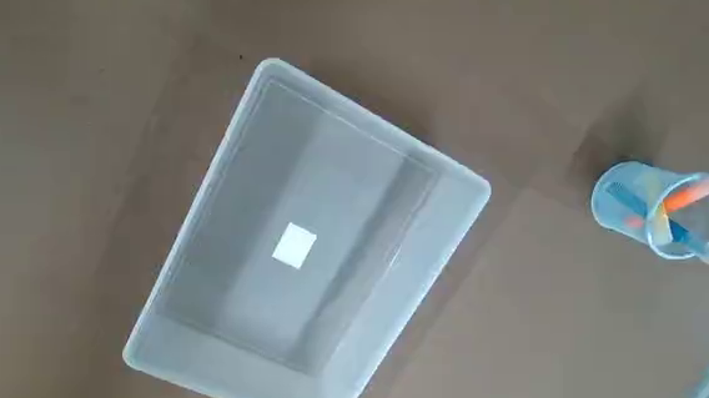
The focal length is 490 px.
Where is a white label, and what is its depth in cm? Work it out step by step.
Location: (297, 241)
Edge pixels: (285, 262), (302, 229)
Apparent size = √((302 − 285)² + (262 − 229)²) = 37 px
True size ≈ 4.4 cm
Depth = focal length × true size / apparent size = 490 × 4.4 / 37 = 58.3 cm
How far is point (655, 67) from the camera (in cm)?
52.6
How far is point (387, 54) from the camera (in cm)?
49.4
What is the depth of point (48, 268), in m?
0.54
